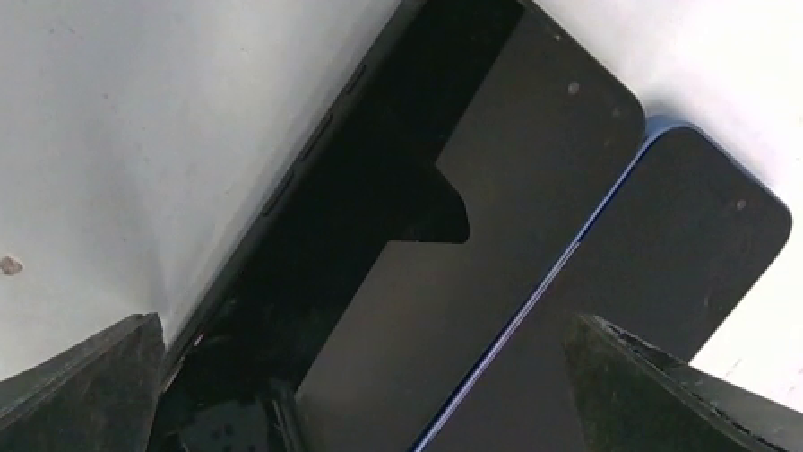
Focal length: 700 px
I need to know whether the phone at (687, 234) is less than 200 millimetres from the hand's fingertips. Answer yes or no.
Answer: Yes
